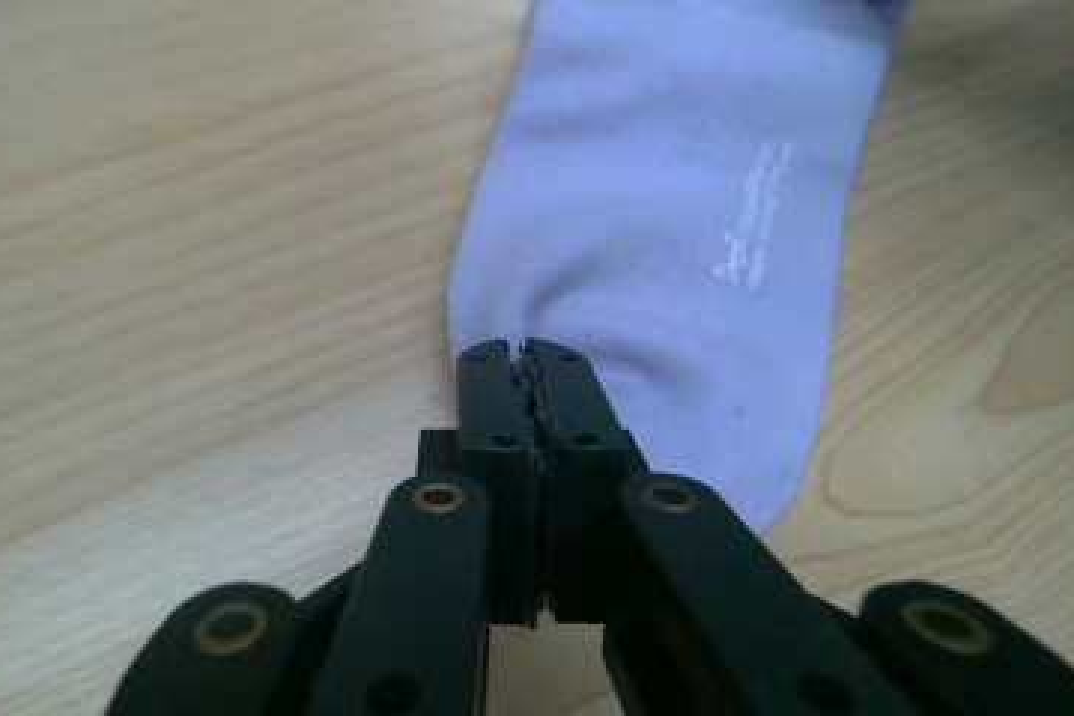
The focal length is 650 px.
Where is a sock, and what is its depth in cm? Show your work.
Location: (687, 180)
Endpoints: (476, 199), (836, 271)
Apparent span = sqrt((836 - 476)^2 + (271 - 199)^2) = 367 px
True span: about 7.7 cm
Distance from the camera = focal length * true span / apparent span = 650 * 7.7 / 367 = 13.6 cm
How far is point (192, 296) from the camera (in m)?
0.133
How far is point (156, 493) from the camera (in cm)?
11.7
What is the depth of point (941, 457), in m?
0.127
